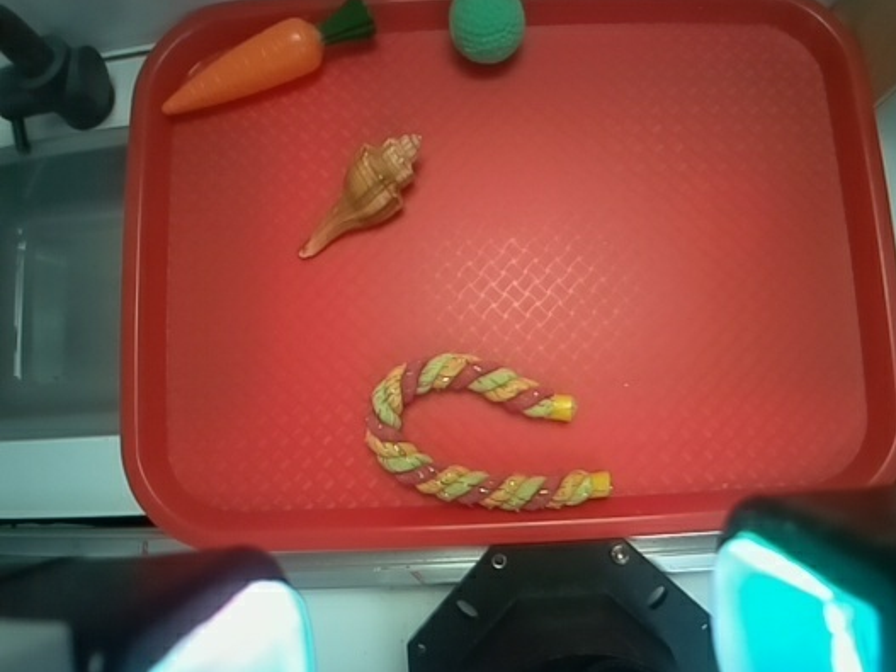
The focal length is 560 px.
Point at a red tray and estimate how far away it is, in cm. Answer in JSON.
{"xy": [714, 222], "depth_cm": 29.3}
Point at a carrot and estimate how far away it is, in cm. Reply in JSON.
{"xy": [255, 63], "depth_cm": 27.9}
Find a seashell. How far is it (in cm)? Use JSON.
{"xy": [362, 193], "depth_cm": 26.7}
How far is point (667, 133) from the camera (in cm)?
29.7
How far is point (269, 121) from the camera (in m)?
0.292
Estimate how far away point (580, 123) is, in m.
0.296
